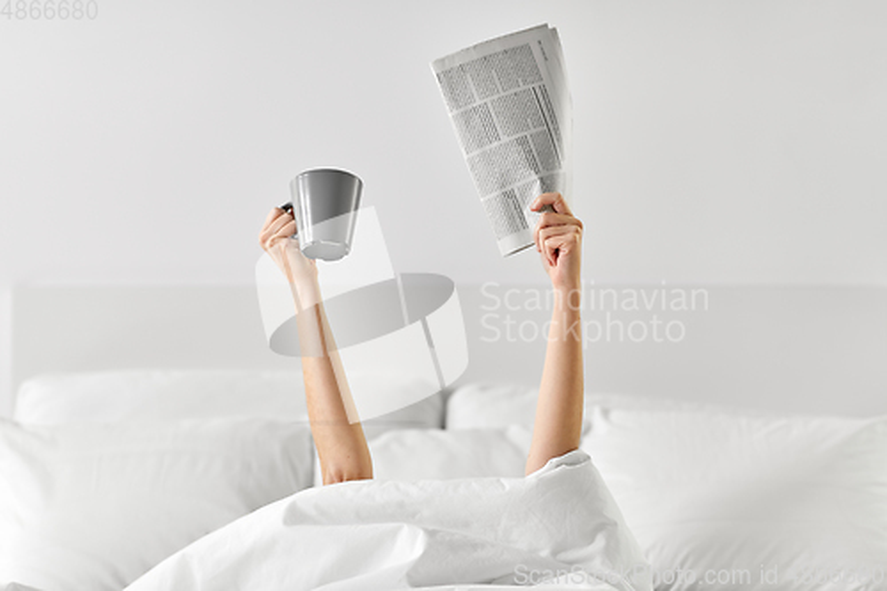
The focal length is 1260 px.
### Can you tell how far the newspaper at [511, 125] is from the camera? In meters, please. A rough figure will do. Digits only.
1.5

### Can you tell how far the gray mug at [325, 212] is from the camera? In meters, please. A rough figure will do. Digits only.
1.5

### Can you tell how far the white pillow at [199, 398] is from the camera? In meters, please. A rough figure will do. Digits only.
1.9

### Can you tell how far the point at [102, 231] is from the camera? In meters, please. A rough figure will do. Digits only.
2.0

### Can you tell how far the point at [7, 286] is from the camera? In meters, please. A rough figure will do. Digits only.
2.0

### Can you tell how far the point at [236, 315] is from the camera? In meters, please. A rough figure will do. Digits only.
2.0

### I'd like to know the distance between the newspaper at [511, 125] and the white pillow at [199, 398]. In meters, please. A rough figure will do. Digits only.
0.7

